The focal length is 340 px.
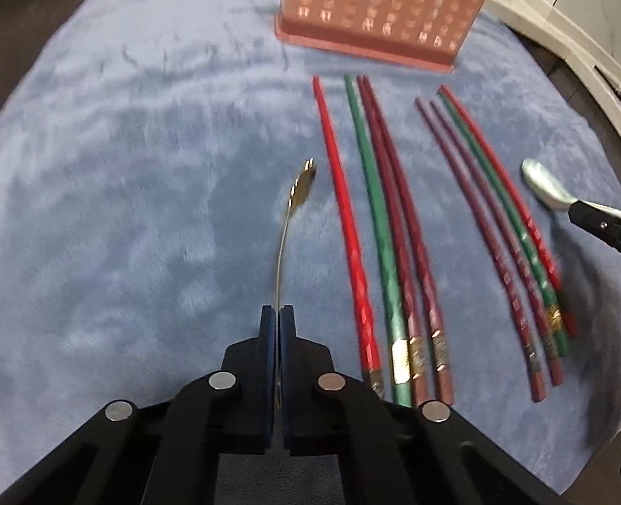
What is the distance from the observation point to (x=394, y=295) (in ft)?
0.545

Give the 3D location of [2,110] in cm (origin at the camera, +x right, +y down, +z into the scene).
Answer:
(-24.1, -10.9, 16.2)

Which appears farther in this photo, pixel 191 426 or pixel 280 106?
pixel 280 106

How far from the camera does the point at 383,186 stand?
19.6 centimetres

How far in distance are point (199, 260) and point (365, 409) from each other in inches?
4.20

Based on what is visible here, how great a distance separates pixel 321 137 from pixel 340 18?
5.10 inches

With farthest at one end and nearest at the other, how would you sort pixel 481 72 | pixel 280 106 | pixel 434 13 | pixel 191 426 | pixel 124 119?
pixel 481 72 → pixel 434 13 → pixel 280 106 → pixel 124 119 → pixel 191 426

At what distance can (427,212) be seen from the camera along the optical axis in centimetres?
19.8

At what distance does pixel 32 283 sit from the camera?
0.398ft

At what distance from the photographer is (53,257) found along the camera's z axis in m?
0.130

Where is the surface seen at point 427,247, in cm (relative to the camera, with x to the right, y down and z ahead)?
(6.8, -0.2, 18.7)

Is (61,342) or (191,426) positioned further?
(61,342)

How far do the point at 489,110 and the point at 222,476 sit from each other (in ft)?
1.144

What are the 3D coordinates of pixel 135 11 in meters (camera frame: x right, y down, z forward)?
(-0.174, -0.245, 0.242)

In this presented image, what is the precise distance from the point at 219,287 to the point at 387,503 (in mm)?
120

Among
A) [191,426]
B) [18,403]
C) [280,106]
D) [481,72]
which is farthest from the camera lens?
[481,72]

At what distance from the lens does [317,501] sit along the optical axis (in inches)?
4.65

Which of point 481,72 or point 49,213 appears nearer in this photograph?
point 49,213

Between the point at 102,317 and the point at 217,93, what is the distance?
15.8 cm

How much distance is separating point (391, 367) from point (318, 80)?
19.9 cm

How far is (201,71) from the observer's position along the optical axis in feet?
0.687

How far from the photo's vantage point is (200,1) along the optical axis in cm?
26.6

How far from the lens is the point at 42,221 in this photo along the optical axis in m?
0.133
